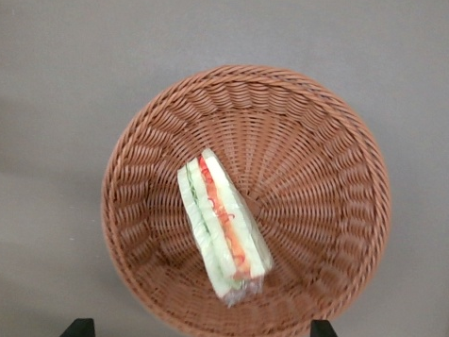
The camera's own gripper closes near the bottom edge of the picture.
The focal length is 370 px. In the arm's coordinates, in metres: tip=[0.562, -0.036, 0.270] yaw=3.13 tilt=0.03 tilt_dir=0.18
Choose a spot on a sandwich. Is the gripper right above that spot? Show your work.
Sandwich: at (223, 227)
Going straight down, the gripper lands at: (223, 234)
Error right in the image ≈ 0.000 m
Error up in the image ≈ 0.006 m
Image right, in the arm's axes = (cos(yaw), sin(yaw)) = (cos(3.13), sin(3.13)) = (-1.000, 0.012)
Image up, in the arm's axes = (-sin(yaw), cos(yaw)) = (-0.012, -1.000)
Move = error right * image right + error up * image up = 0.000 * (-1.000, 0.012) + 0.006 * (-0.012, -1.000) = (0.000, -0.006) m
Goal = tip + move = (0.562, -0.036) + (0.000, -0.006) = (0.562, -0.042) m
Length of the move = sqrt(0.000^2 + (-0.006)^2) = 0.006 m
Lined up (within 0.02 m)? 0.006 < 0.02, so yes
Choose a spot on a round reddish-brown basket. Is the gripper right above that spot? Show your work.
Round reddish-brown basket: at (343, 136)
Going straight down, the gripper lands at: (223, 234)
Error right in the image ≈ 0.119 m
Error up in the image ≈ 0.085 m
Image right, in the arm's axes = (cos(yaw), sin(yaw)) = (cos(3.13), sin(3.13)) = (-1.000, 0.012)
Image up, in the arm's axes = (-sin(yaw), cos(yaw)) = (-0.012, -1.000)
Move = error right * image right + error up * image up = 0.119 * (-1.000, 0.012) + 0.085 * (-0.012, -1.000) = (-0.120, -0.084) m
Goal = tip + move = (0.562, -0.036) + (-0.120, -0.084) = (0.442, -0.120) m
Length of the move = sqrt((-0.120)^2 + (-0.084)^2) = 0.146 m
Lined up (within 0.02 m)? 0.146 >= 0.02, so no
